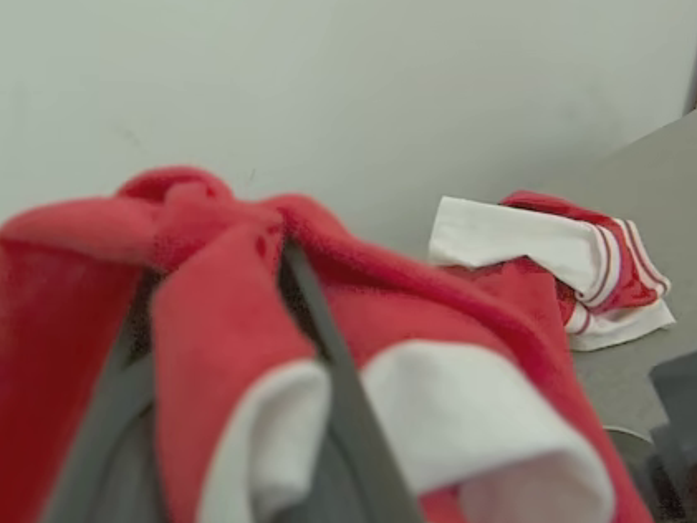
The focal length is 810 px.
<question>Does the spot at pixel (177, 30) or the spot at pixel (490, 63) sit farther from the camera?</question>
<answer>the spot at pixel (490, 63)</answer>
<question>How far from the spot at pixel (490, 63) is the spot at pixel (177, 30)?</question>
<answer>21.4 inches</answer>
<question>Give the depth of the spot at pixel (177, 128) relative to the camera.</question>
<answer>29.9 inches</answer>
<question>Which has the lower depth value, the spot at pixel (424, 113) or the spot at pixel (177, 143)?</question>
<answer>the spot at pixel (177, 143)</answer>
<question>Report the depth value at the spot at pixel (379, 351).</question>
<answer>3.8 inches</answer>
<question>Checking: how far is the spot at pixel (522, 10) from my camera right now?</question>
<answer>45.1 inches</answer>
